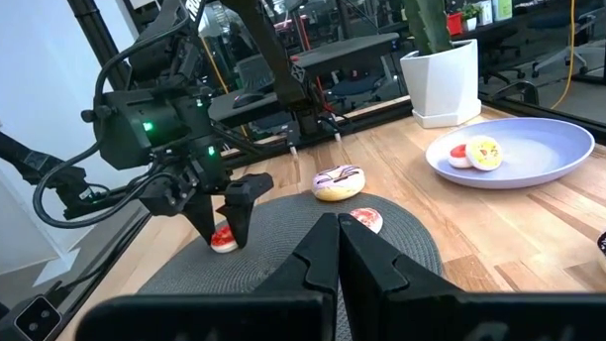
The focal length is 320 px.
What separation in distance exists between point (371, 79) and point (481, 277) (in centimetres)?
292.4

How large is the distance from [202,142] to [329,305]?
0.38 meters

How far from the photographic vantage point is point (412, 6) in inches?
23.32

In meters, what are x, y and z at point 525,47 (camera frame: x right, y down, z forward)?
(2.398, -1.330, 3.400)

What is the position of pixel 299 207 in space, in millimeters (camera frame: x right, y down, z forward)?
(-5, 57, 497)

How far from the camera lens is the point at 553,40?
3383 millimetres

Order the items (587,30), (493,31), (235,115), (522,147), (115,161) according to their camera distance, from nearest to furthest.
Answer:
1. (115,161)
2. (522,147)
3. (235,115)
4. (493,31)
5. (587,30)

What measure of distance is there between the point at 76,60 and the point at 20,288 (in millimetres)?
1864

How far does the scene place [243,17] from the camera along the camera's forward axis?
570 millimetres

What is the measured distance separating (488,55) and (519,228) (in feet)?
12.39

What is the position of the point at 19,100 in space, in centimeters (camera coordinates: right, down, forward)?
(-211.8, -52.1, 243.2)

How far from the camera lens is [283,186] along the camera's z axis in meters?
0.59

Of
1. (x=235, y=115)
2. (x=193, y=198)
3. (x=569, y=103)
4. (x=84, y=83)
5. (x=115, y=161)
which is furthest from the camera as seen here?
(x=84, y=83)

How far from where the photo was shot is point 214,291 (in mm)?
374

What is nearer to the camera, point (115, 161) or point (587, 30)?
point (115, 161)

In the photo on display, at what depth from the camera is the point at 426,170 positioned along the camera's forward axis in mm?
488

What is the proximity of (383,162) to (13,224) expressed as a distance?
309.0 cm

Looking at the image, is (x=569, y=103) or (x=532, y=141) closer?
(x=532, y=141)

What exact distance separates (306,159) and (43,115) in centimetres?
279.9

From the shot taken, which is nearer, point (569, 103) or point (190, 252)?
point (190, 252)

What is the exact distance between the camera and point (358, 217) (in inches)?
15.20

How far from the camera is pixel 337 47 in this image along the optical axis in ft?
4.57

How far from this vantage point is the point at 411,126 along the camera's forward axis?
679 mm
